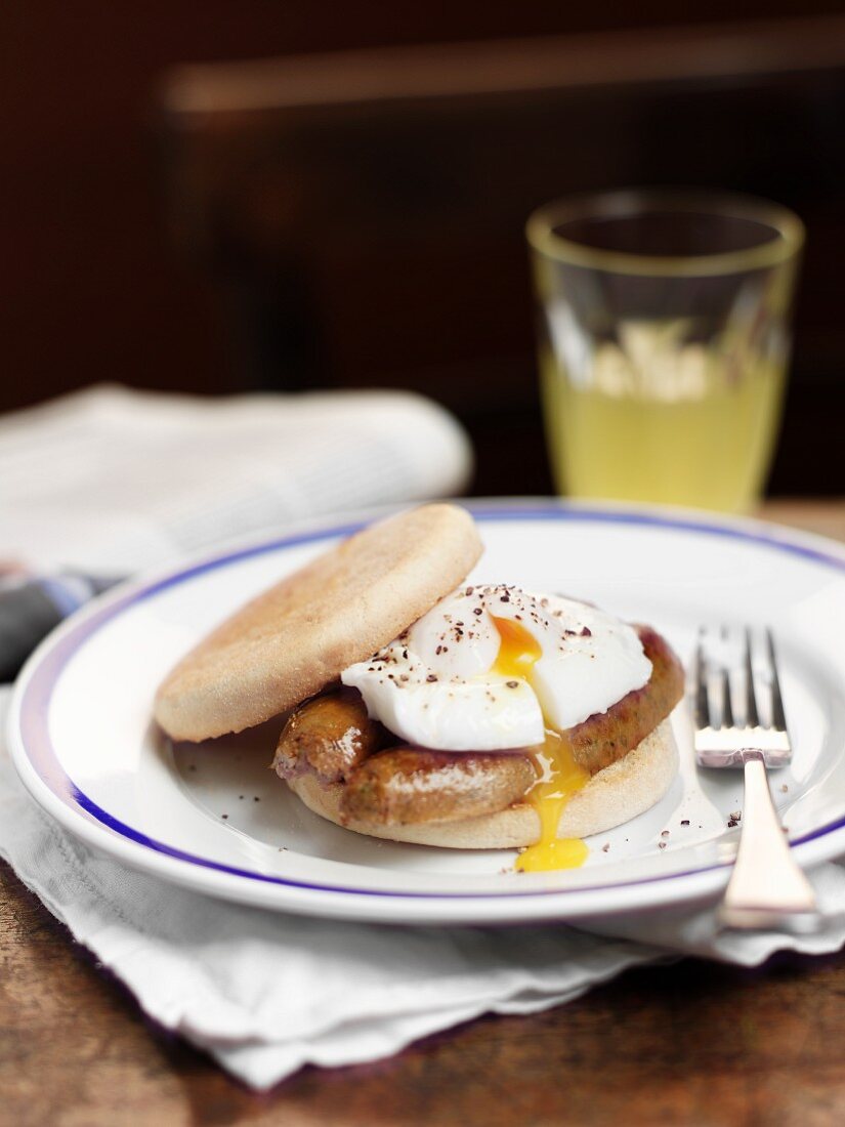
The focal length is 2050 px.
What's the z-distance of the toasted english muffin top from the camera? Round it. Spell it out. fifty-one centimetres
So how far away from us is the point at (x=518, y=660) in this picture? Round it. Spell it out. fifty-two centimetres
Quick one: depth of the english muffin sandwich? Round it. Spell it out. fifty centimetres
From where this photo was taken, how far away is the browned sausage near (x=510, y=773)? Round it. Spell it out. forty-nine centimetres
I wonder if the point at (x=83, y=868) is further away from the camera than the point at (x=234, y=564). no
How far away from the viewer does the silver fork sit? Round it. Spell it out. forty-six centimetres
